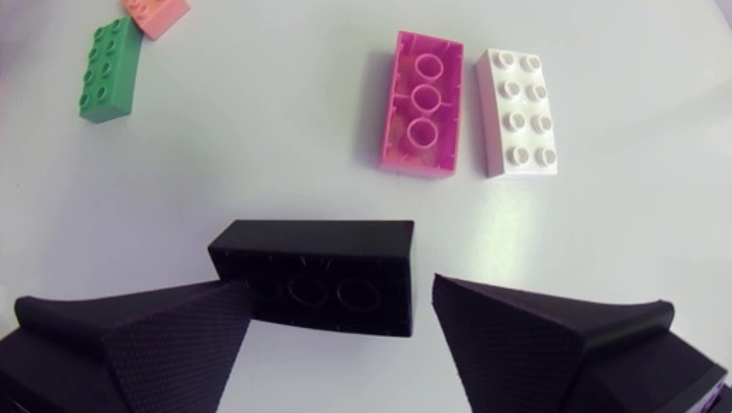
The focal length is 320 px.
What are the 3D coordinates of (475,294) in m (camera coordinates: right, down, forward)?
(0.031, 0.025, 0.085)

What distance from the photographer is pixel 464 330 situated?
9.0 cm

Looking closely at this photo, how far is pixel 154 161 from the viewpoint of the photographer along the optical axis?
14.7 cm

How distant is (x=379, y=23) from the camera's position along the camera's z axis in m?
0.154

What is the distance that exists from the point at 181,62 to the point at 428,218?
161 mm

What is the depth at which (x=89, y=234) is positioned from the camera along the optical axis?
5.63 inches

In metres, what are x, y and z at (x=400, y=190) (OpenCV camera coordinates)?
(0.016, -0.008, 0.150)

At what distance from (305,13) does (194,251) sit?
14.1cm

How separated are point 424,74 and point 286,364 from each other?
15.5cm

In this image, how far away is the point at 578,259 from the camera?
5.99 inches

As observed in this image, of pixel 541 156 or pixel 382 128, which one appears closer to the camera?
pixel 541 156

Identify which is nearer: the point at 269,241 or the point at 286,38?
the point at 269,241

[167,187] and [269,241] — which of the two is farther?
[167,187]

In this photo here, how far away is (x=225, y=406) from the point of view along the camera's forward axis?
14.2 centimetres

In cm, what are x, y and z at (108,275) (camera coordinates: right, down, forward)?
(-15.2, 4.2, 14.2)

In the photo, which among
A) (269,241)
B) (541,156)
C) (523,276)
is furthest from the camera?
(523,276)

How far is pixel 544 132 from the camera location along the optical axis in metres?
0.131

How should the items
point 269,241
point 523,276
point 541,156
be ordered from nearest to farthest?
point 269,241, point 541,156, point 523,276

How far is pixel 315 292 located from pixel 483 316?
4.8 centimetres

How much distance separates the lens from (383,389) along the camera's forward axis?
146 mm

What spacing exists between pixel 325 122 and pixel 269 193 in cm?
4.3

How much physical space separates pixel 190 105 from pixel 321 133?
7.6 centimetres

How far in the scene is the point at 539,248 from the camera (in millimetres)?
152
